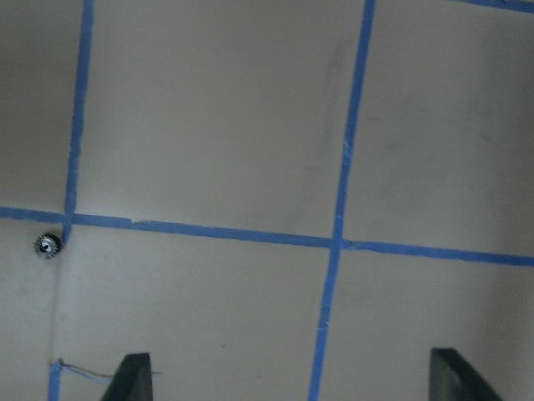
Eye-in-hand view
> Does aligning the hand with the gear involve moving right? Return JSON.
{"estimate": false}
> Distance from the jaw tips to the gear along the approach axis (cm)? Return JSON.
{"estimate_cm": 25.2}
